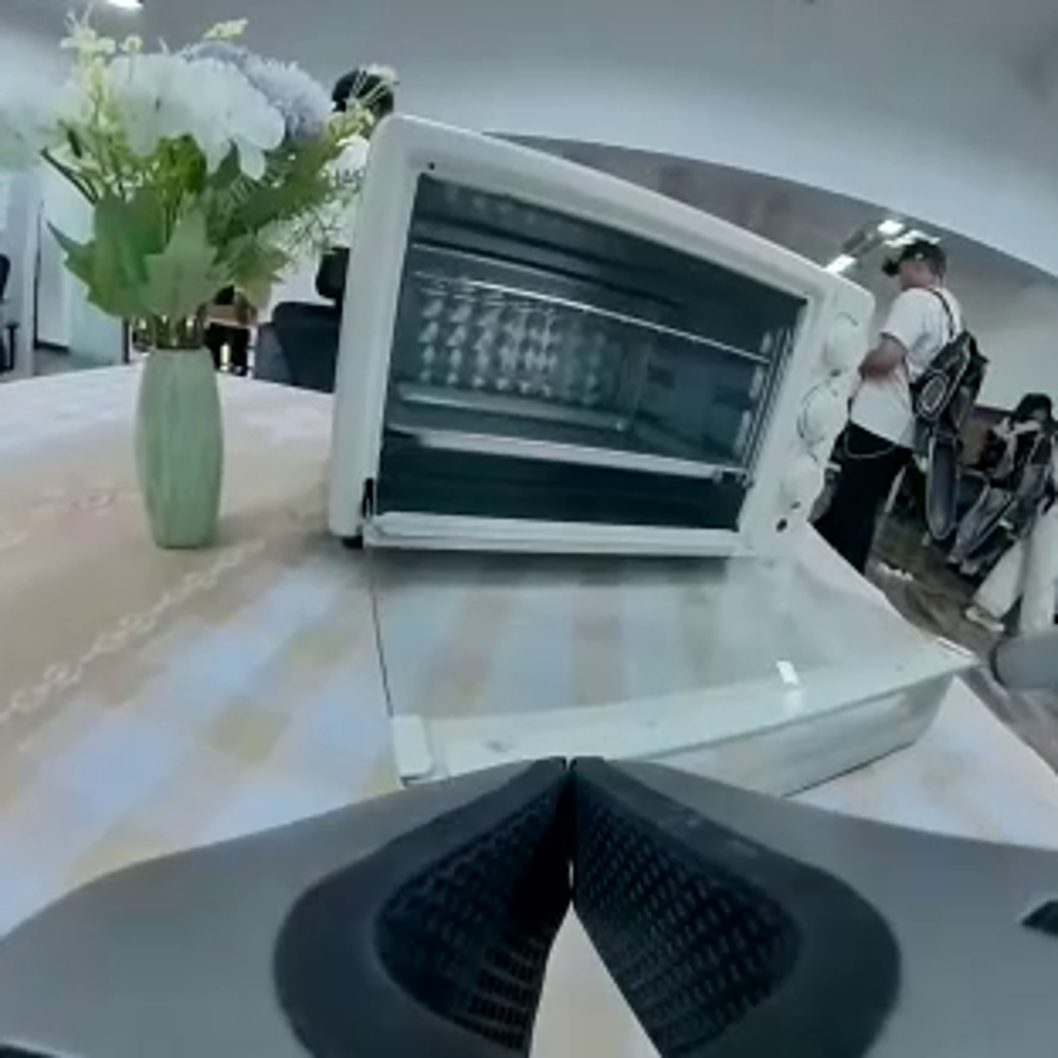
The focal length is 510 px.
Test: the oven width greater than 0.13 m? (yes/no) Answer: yes
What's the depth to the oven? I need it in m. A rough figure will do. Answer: 0.35 m
